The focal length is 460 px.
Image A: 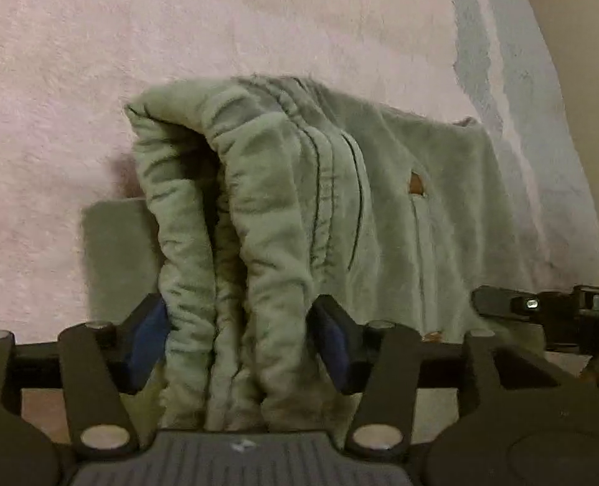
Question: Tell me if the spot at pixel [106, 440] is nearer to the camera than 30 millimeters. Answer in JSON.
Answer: {"estimate": false}

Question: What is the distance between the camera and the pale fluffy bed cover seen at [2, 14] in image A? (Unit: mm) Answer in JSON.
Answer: {"estimate_mm": 191}

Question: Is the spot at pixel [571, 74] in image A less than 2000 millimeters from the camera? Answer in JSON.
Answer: {"estimate": true}

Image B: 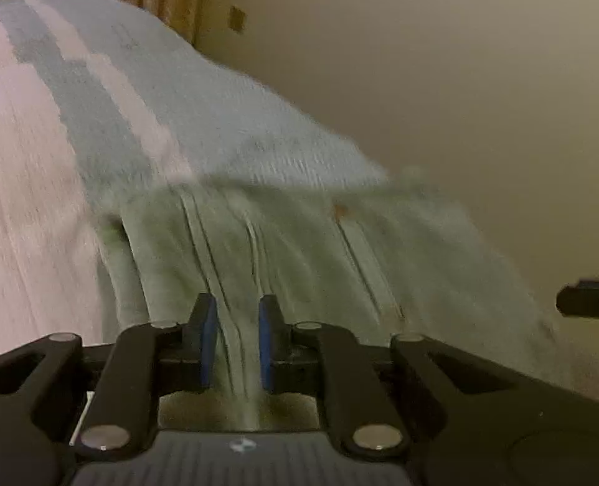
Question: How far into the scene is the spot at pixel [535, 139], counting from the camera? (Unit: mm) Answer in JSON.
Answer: {"estimate_mm": 1220}

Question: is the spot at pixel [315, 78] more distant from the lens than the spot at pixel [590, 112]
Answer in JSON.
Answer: {"estimate": true}

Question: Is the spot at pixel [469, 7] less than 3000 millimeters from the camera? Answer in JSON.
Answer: {"estimate": true}

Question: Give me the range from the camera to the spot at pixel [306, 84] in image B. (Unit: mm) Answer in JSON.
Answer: {"estimate_mm": 1797}

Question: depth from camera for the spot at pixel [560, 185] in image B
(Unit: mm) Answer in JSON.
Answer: {"estimate_mm": 1192}

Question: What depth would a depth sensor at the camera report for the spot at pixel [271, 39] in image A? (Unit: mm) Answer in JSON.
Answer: {"estimate_mm": 296}

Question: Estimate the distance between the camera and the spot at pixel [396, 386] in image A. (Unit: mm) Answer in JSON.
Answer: {"estimate_mm": 81}

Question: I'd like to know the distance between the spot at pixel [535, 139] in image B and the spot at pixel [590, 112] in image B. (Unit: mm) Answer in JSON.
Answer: {"estimate_mm": 201}

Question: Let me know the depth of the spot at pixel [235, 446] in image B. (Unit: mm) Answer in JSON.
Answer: {"estimate_mm": 65}

